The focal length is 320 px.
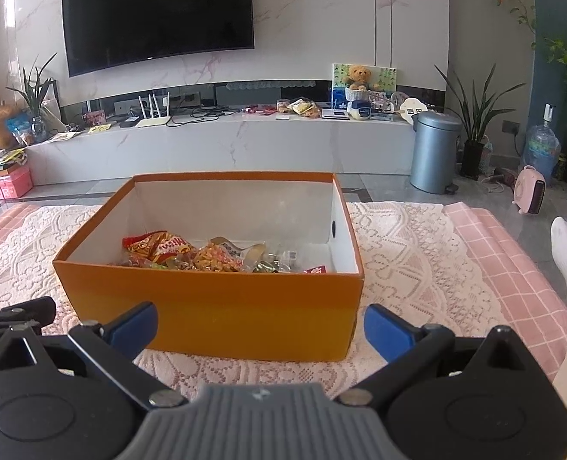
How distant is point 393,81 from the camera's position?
170.1 cm

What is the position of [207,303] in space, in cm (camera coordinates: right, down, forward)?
(-6.5, 6.3, 26.8)

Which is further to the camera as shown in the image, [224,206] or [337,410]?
[224,206]

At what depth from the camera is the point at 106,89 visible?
5.621 feet

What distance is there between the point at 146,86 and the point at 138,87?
0.187 feet

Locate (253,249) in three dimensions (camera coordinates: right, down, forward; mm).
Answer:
(-38, 25, 416)

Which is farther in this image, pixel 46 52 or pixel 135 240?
pixel 46 52

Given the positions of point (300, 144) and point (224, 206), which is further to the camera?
point (300, 144)

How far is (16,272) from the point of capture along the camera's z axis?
0.41 meters

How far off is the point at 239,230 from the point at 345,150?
1357 millimetres

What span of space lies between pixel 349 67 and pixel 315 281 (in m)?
1.75

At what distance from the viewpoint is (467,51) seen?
1590 millimetres

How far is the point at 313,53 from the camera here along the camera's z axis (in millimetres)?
1647

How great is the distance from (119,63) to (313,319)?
76.03 inches

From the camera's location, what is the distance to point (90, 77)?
164.9 cm

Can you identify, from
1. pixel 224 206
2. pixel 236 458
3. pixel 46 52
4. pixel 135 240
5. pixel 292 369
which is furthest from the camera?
pixel 46 52

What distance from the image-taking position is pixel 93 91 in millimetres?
1708

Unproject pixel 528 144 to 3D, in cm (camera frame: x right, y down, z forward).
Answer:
(178.3, -60.7, 177.3)

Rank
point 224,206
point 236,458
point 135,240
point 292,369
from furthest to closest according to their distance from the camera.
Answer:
point 224,206 → point 135,240 → point 292,369 → point 236,458

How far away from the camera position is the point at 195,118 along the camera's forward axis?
1684mm

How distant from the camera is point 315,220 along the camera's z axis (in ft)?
1.52

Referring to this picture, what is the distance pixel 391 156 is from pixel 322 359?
159.9cm

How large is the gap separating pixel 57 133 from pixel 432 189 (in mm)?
2362
